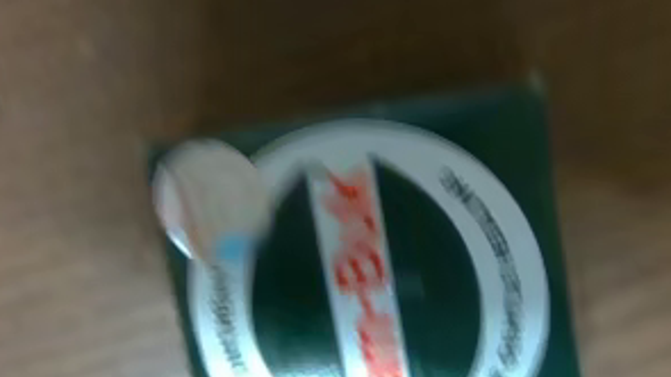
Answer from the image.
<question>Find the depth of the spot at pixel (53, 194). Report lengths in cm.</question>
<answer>14.4 cm</answer>
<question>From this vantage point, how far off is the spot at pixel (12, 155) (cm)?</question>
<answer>14.4 cm</answer>
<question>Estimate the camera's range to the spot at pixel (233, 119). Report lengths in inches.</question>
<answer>5.5 in</answer>
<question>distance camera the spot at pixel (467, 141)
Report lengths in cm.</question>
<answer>11.1 cm</answer>
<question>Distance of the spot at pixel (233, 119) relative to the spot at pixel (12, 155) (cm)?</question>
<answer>4.2 cm</answer>
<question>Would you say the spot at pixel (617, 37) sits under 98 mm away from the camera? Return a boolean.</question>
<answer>False</answer>
